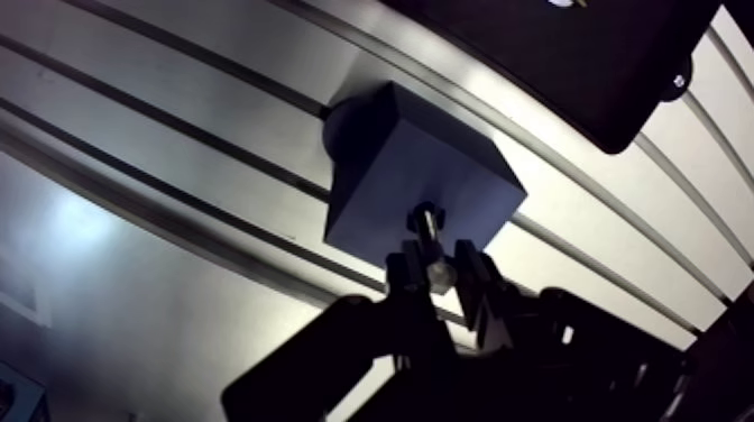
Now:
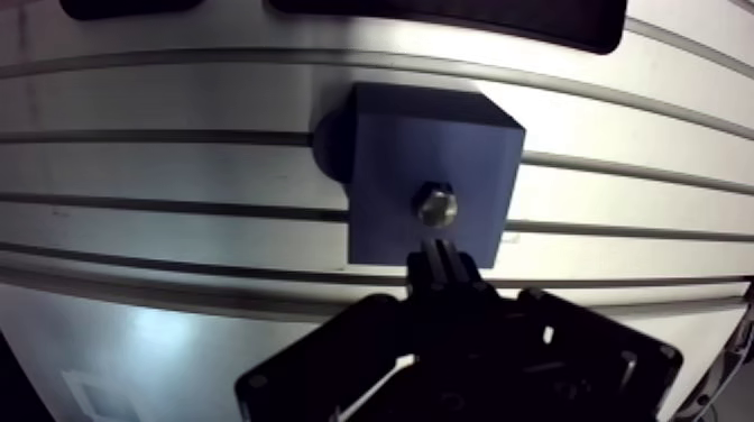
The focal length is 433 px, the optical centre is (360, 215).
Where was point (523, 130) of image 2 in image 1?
[524, 194]
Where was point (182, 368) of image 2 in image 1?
[100, 273]
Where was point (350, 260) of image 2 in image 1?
[324, 241]
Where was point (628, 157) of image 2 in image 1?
[583, 244]
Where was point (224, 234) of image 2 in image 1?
[200, 163]
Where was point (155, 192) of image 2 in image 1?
[151, 96]
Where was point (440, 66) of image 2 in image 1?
[466, 100]
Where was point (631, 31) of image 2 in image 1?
[636, 144]
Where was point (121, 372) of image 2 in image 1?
[37, 255]
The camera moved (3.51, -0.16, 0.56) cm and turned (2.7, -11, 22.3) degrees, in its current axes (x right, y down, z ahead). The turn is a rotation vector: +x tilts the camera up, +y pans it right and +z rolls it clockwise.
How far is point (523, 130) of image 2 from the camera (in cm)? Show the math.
Match in image 1: (524, 194)
Lens distortion: too large to triangulate
Estimated depth ≈ 17.5 cm
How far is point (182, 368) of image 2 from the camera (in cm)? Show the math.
Match in image 1: (100, 273)
Lens distortion: too large to triangulate
Estimated depth ≈ 33.1 cm
